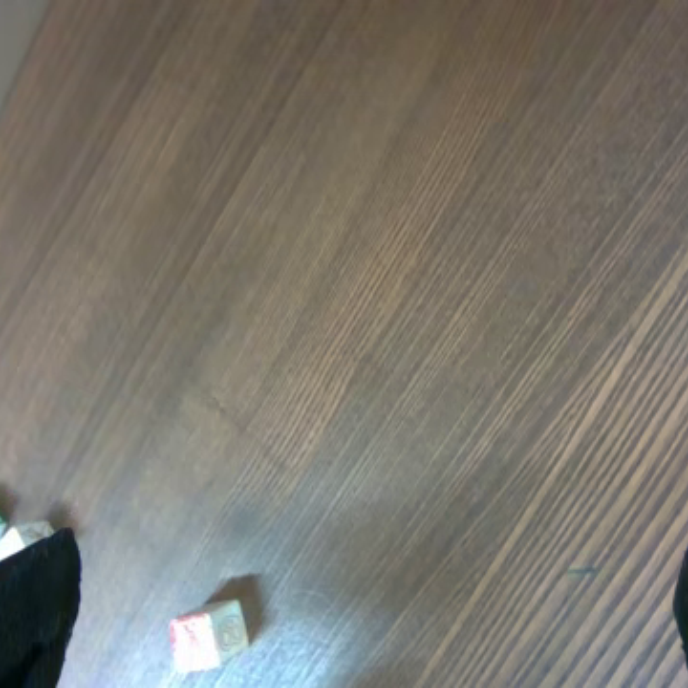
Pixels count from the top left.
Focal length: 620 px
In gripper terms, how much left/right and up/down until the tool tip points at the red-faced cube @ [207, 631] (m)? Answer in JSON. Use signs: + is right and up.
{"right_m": -0.098, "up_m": -0.223}

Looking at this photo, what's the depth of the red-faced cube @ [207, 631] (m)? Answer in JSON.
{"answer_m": 0.350}

